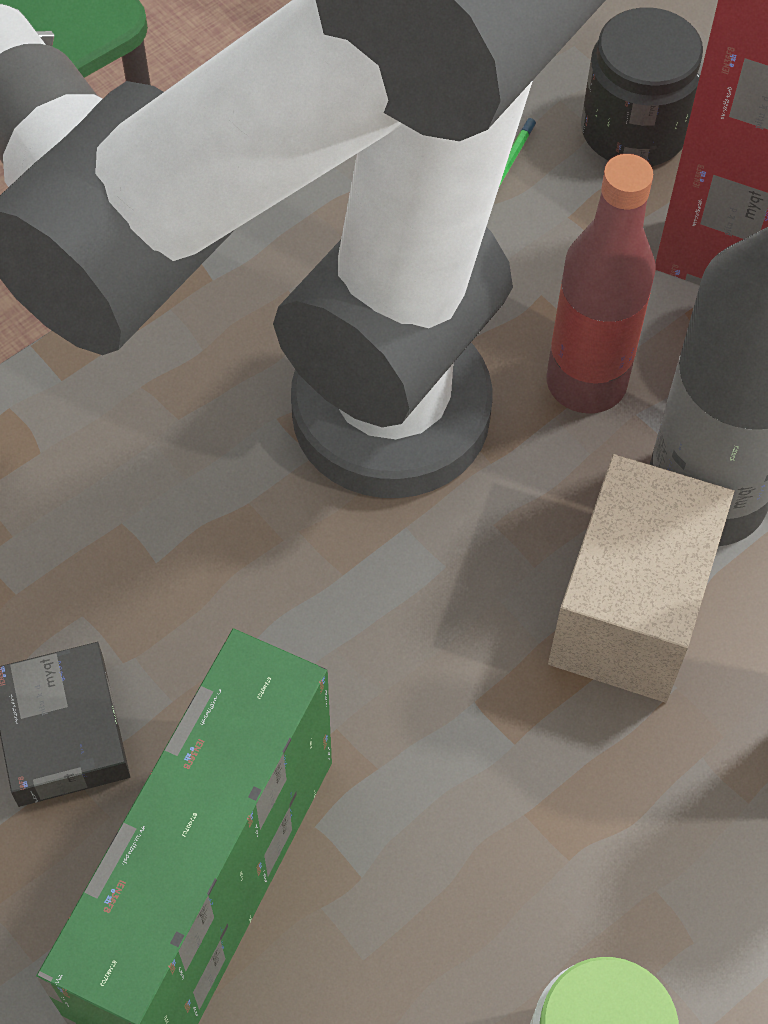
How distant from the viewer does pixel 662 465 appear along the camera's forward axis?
1.173 metres

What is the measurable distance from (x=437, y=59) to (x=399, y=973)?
1.811 ft

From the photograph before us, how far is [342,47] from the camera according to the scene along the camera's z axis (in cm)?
86.2

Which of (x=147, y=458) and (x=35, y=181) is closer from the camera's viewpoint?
(x=35, y=181)

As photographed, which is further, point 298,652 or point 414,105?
point 298,652

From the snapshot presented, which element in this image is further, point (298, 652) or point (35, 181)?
point (298, 652)

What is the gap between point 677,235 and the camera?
50.50 inches

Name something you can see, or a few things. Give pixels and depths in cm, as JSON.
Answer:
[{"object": "box", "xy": [59, 725], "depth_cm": 111.2}, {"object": "jar", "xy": [642, 85], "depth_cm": 129.3}]

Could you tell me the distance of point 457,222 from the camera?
38.81 inches

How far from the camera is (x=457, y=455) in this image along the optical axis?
3.963 feet

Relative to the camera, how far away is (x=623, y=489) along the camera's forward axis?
3.710 ft

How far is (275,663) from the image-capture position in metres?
1.000

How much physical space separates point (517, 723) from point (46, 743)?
12.00 inches

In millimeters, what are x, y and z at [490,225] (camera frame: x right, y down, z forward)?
(82, -221, 1346)

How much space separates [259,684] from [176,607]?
0.679ft

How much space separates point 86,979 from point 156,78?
1.823 m

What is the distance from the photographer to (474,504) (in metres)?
1.226

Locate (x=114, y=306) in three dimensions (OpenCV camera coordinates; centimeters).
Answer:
(-15.1, -11.5, 97.4)
